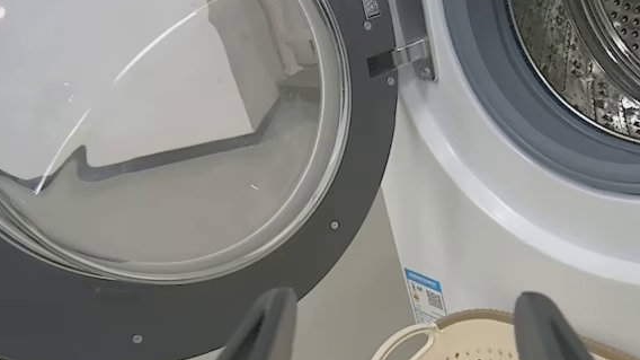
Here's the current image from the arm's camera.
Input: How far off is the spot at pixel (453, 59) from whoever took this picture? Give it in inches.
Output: 19.8 inches
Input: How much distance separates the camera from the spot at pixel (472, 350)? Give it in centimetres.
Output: 57.9 centimetres
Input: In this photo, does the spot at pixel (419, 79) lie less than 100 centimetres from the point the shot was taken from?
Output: yes
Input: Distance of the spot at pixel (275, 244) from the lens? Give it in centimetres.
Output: 48.3 centimetres
